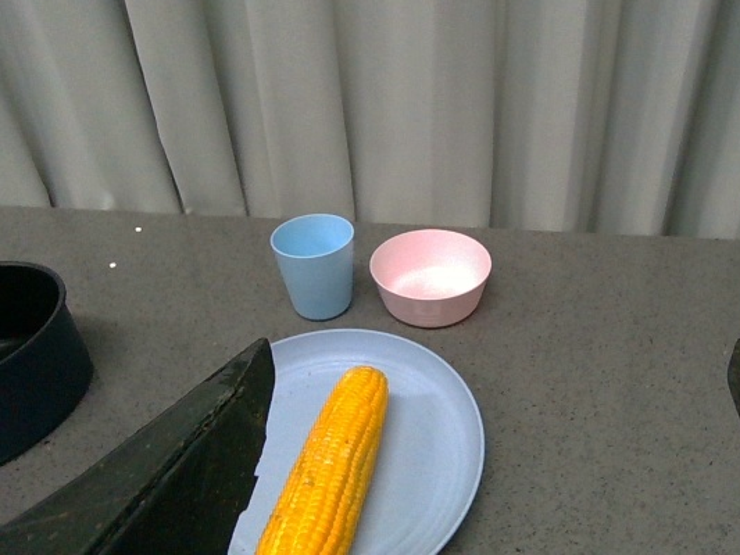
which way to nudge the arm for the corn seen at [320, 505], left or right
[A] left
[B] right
A
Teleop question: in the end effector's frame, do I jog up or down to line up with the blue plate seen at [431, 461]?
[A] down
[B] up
A
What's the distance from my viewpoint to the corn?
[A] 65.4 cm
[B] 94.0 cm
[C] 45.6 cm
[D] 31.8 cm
D
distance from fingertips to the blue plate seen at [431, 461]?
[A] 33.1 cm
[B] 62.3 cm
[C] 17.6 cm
A
